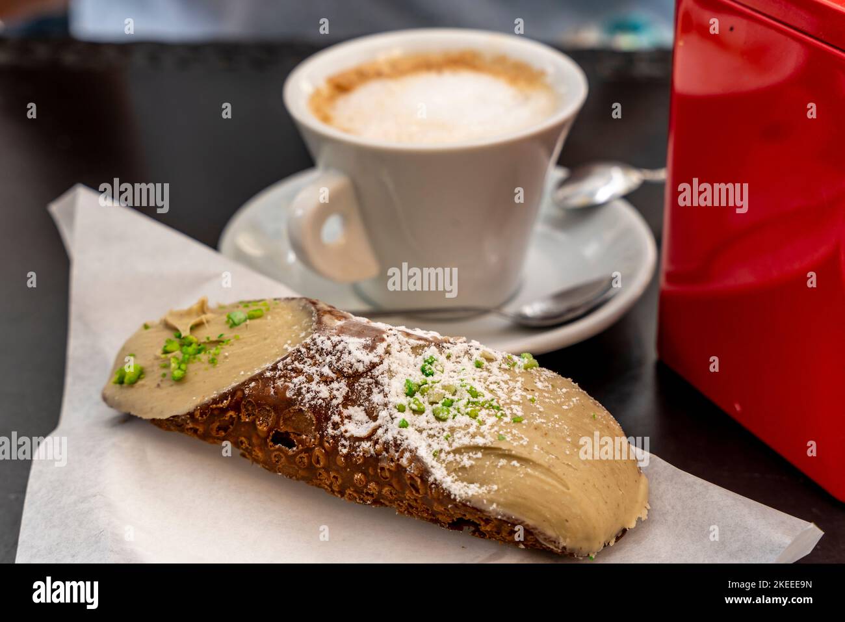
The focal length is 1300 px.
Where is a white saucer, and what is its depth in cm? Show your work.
Pixel: (543, 264)
Edges: (219, 247), (651, 273)
Size in pixels = √((651 − 219)² + (273 − 247)²) = 433 px
True size ≈ 15.2 cm
Depth = focal length × true size / size in pixels = 1300 × 15.2 / 433 = 45.6 cm
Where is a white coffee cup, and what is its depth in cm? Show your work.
Pixel: (426, 181)
Edges: (301, 259), (585, 82)
Size in pixels = √((585 − 301)² + (259 − 82)²) = 335 px
True size ≈ 10.8 cm
Depth = focal length × true size / size in pixels = 1300 × 10.8 / 335 = 41.9 cm
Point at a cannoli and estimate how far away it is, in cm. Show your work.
Pixel: (386, 416)
Edges: (124, 345), (644, 492)
Size in pixels = √((644 − 124)² + (492 − 345)²) = 540 px
True size ≈ 13.7 cm
Depth = focal length × true size / size in pixels = 1300 × 13.7 / 540 = 33.0 cm
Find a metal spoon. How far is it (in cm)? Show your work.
Pixel: (522, 314)
Edges: (350, 312), (613, 292)
Size in pixels = √((613 − 350)² + (312 − 292)²) = 264 px
True size ≈ 8.5 cm
Depth = focal length × true size / size in pixels = 1300 × 8.5 / 264 = 41.9 cm
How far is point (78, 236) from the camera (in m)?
0.421
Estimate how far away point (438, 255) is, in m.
0.427
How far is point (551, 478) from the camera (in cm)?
31.3
